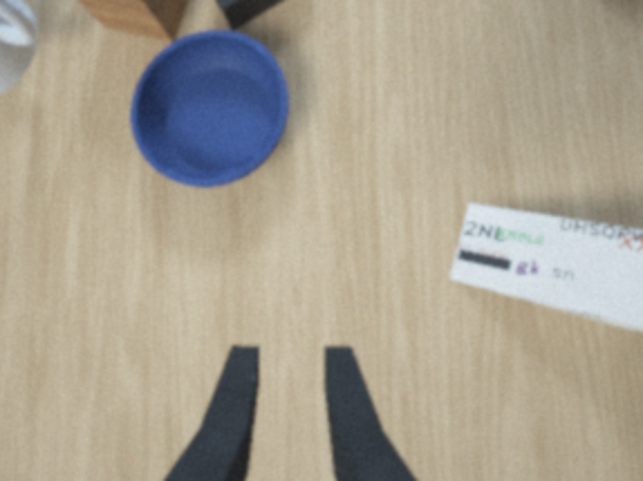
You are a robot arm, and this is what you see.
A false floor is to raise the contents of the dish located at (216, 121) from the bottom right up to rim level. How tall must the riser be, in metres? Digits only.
0.02
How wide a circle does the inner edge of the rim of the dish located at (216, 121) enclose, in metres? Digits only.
0.09
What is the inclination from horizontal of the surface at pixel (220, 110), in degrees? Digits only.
0
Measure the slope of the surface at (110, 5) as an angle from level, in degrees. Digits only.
90
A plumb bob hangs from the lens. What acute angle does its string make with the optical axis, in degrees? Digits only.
9
